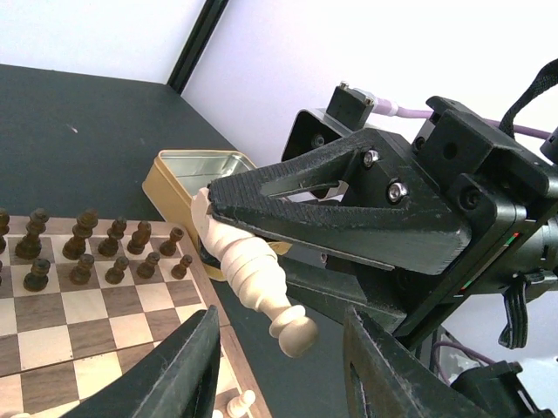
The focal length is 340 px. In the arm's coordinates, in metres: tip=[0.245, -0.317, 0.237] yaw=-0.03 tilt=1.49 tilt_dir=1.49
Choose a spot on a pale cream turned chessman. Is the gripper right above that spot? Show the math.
Pale cream turned chessman: pixel (253, 272)
Where the gripper would land: (282, 329)
Gap right in the picture: about -0.013 m
Gap up in the picture: about 0.012 m
Picture right, in the arm's axes = (cos(yaw), sin(yaw)) = (cos(-0.03), sin(-0.03)) = (1.000, -0.030)
Picture up, in the arm's axes = (-sin(yaw), cos(yaw)) = (0.030, 1.000)
Move = gap right * picture right + gap up * picture up = -0.013 * (1.000, -0.030) + 0.012 * (0.030, 1.000) = (-0.013, 0.012) m
Target = tip + move = (0.245, -0.317) + (-0.013, 0.012) = (0.232, -0.305) m
Distance to move = sqrt((-0.013)^2 + 0.012^2) = 0.018 m
Lined up (within 0.02 m)? 0.018 < 0.02, so yes
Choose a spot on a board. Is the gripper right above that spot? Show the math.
Board: pixel (71, 337)
Where the gripper would land: (282, 329)
Gap right in the picture: about -0.062 m
Gap up in the picture: about 0.103 m, after correcting for the viewing angle (in raw pixels, the point is below the landing spot)
Picture right, in the arm's axes = (cos(yaw), sin(yaw)) = (cos(-0.03), sin(-0.03)) = (1.000, -0.030)
Picture up, in the arm's axes = (-sin(yaw), cos(yaw)) = (0.030, 1.000)
Move = gap right * picture right + gap up * picture up = -0.062 * (1.000, -0.030) + 0.103 * (0.030, 1.000) = (-0.059, 0.105) m
Target = tip + move = (0.245, -0.317) + (-0.059, 0.105) = (0.186, -0.212) m
Distance to move = sqrt((-0.059)^2 + 0.105^2) = 0.120 m
Lined up (within 0.02 m)? 0.120 >= 0.02, so no
